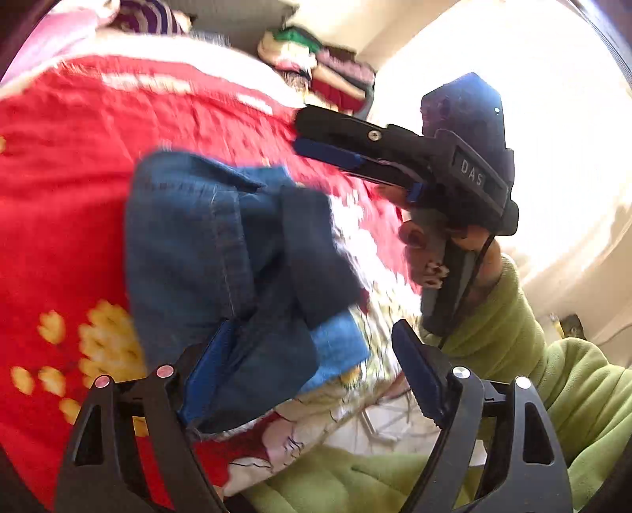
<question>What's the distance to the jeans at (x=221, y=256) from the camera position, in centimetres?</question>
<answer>About 12 cm.</answer>
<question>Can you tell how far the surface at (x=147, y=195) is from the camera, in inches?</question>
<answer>About 5 in.</answer>
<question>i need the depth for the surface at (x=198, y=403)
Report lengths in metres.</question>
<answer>About 0.07 m.</answer>
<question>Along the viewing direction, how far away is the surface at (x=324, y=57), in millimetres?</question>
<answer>About 1342 mm.</answer>
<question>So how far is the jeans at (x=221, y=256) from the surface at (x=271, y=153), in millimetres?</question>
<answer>About 293 mm.</answer>
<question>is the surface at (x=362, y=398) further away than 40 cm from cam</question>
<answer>Nope.</answer>
